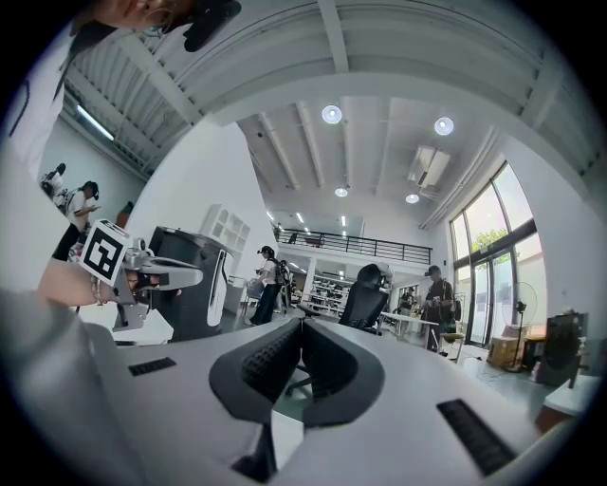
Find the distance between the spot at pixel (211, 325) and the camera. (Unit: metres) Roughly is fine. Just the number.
1.1
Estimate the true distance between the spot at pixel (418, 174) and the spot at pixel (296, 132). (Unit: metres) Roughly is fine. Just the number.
4.4
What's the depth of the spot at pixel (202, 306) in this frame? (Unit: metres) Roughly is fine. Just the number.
1.1
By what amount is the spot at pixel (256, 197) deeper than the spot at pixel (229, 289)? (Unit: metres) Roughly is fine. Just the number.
0.6
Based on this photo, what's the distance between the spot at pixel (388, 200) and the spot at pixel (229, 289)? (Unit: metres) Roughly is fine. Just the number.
7.3
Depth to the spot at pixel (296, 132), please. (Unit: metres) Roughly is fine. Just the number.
4.4
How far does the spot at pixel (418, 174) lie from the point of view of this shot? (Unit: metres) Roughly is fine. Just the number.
3.6
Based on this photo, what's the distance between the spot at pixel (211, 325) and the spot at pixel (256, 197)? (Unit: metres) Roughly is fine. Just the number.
3.1
